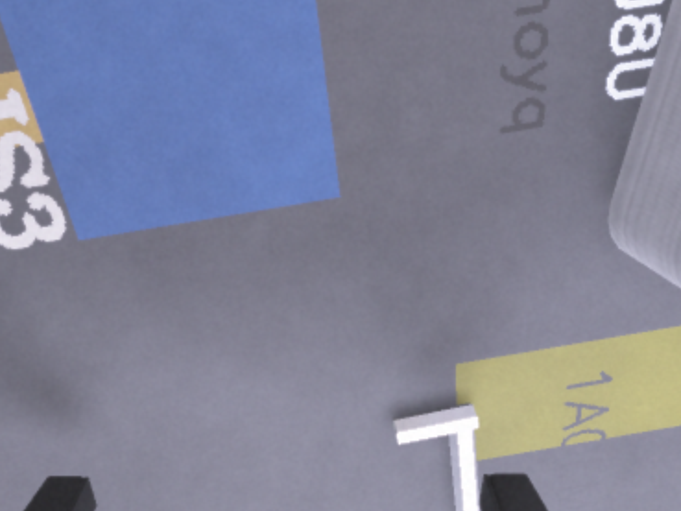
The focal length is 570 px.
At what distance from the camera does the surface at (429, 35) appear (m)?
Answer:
around 0.123 m
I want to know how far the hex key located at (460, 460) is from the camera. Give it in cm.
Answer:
around 16.2 cm
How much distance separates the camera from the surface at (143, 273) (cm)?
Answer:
around 13.4 cm
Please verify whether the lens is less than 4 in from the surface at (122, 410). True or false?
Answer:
false
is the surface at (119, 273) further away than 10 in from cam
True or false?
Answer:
false
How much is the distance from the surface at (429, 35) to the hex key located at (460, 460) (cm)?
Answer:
around 11.4 cm
